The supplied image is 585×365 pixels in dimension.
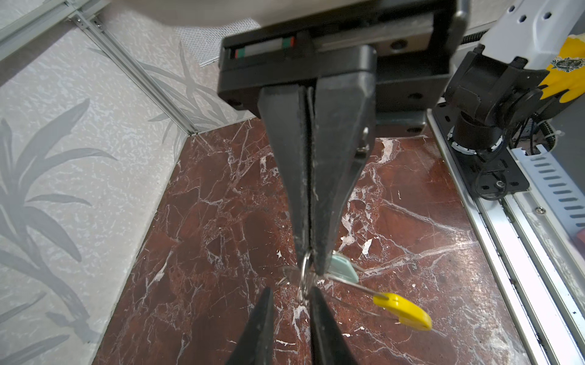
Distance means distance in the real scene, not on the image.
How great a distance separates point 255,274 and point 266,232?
0.08 m

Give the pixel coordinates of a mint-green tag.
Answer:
[343, 268]

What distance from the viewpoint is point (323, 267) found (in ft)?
0.30

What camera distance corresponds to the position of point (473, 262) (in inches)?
11.09

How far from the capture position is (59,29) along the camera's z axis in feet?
1.54

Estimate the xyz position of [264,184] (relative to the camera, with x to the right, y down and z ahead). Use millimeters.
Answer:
(-64, 7, 489)

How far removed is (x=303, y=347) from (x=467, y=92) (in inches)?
15.71

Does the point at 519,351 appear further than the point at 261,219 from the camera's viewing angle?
No

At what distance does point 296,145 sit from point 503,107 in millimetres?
320

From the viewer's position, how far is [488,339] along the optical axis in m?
0.24

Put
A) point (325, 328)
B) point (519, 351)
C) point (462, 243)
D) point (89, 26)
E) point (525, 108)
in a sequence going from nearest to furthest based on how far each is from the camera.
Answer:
point (325, 328) → point (519, 351) → point (525, 108) → point (462, 243) → point (89, 26)

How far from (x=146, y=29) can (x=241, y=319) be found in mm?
686

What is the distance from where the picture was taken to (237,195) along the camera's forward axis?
1.648 feet

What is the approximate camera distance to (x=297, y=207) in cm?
9.0

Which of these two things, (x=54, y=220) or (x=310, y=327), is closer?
(x=310, y=327)

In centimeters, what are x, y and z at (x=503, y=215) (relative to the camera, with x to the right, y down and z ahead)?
(30.6, 4.6, 29.6)

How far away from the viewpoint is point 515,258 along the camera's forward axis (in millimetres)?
269

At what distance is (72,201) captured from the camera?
45.4cm
